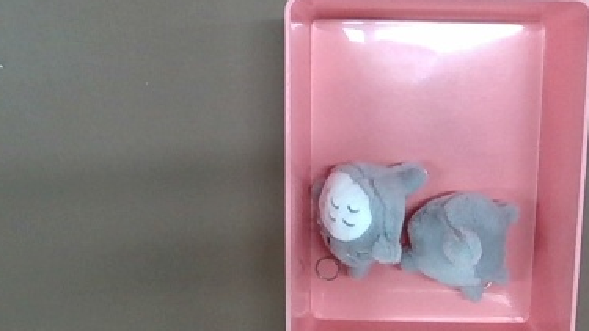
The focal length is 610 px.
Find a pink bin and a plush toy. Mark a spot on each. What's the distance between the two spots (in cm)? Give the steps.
Pink bin: at (465, 87), depth ≈ 57.6 cm
Plush toy: at (457, 232), depth ≈ 51.7 cm
Difference across the image ≈ 13.1 cm
Depth difference = 57.6 - 51.7 = 5.9 cm
Distance = √(difference across the image² + depth difference²) = √(13.1² + 5.9²) = 14.4 cm
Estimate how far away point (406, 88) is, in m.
0.578
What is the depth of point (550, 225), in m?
0.549
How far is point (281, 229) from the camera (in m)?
0.600
